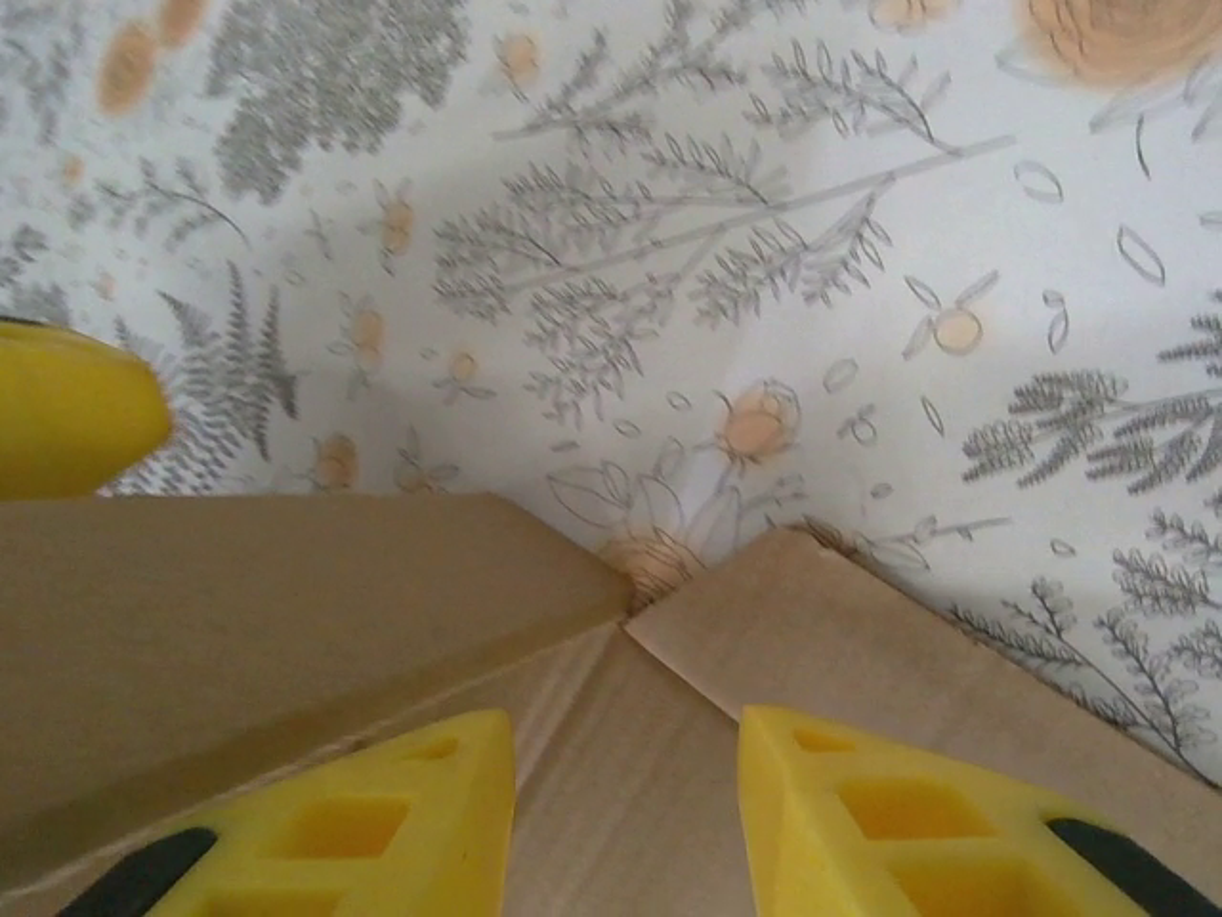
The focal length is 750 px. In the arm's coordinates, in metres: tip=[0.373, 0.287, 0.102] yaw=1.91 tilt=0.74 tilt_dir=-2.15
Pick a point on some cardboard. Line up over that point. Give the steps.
Cardboard: pixel (384, 616)
Going straight down, the gripper lands at: (806, 657)
Offset right in the image ≈ -0.045 m
Offset up in the image ≈ 0.014 m
Image right, in the arm's axes = (cos(yaw), sin(yaw)) = (cos(1.91), sin(1.91)) = (-0.333, 0.943)
Image up, in the arm's axes = (-sin(yaw), cos(yaw)) = (-0.943, -0.333)
Move = offset right · image right + offset up · image up = -0.045 · (-0.333, 0.943) + 0.014 · (-0.943, -0.333) = (0.002, -0.047) m
Goal = tip + move = (0.373, 0.287) + (0.002, -0.047) = (0.375, 0.240) m
Distance to move = √(0.002² + (-0.047)²) = 0.047 m
Lined up before the move (within 0.02 m)? 0.047 ≥ 0.02, so no
